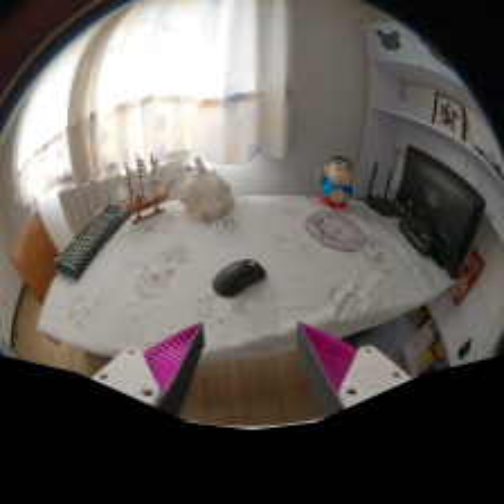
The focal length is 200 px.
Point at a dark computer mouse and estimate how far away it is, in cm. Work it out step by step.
Location: (237, 277)
Endpoints: (214, 291), (260, 263)
Size in the image = sqrt((260 - 214)^2 + (291 - 263)^2) = 54 px
Actual size ≈ 12.2 cm
Depth = focal length * actual size / size in the image = 200 * 12.2 / 54 = 45.2 cm
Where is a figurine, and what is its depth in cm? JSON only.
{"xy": [336, 181], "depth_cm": 66.4}
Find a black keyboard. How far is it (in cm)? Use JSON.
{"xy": [93, 237], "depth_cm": 46.5}
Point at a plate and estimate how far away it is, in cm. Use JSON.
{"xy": [336, 230], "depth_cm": 63.2}
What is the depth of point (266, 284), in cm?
44.1
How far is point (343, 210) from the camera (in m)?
0.755
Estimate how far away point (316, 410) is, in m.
0.793
